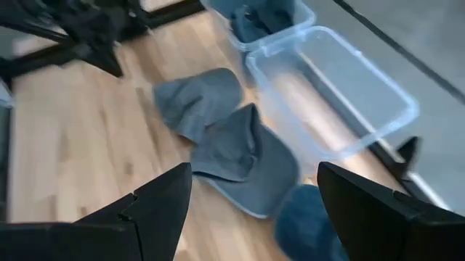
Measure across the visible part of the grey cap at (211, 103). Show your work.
Physical span ≈ 19.3 cm
Endpoints: (162, 117), (241, 96)
Apparent span = √((241 − 162)² + (117 − 96)²) = 82 px
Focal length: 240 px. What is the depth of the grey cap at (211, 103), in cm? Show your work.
Distance from the camera = focal length × physical span / apparent span = 240 × 19.3 / 82 = 56.5 cm
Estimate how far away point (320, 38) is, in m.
0.477
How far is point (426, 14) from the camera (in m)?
1.966
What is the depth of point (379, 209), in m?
0.068
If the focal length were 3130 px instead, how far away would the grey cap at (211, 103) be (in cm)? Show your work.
Distance from the camera = focal length × physical span / apparent span = 3130 × 19.3 / 82 = 736.7 cm
